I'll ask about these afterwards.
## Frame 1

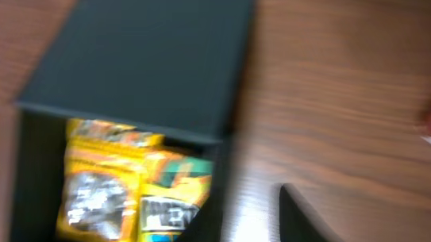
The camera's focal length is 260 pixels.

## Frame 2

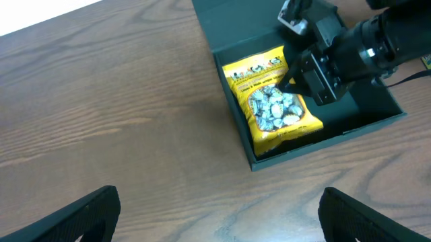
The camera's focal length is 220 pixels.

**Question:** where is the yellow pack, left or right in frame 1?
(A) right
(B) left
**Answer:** (B) left

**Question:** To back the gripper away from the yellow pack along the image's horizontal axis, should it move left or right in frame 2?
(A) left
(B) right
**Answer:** (A) left

